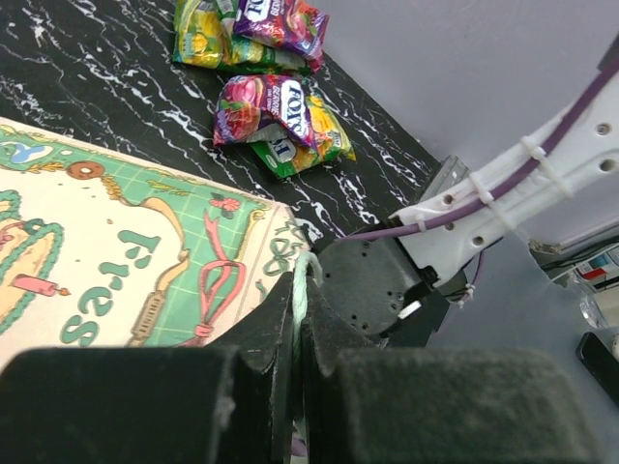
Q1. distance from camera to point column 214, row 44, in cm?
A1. 54.6 cm

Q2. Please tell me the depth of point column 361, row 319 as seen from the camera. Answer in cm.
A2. 20.7 cm

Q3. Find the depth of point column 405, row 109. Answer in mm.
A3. 772 mm

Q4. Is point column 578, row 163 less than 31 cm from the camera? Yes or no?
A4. Yes

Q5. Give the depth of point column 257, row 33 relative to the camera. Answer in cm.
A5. 52.6 cm

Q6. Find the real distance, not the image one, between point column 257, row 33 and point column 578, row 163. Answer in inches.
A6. 17.6 in

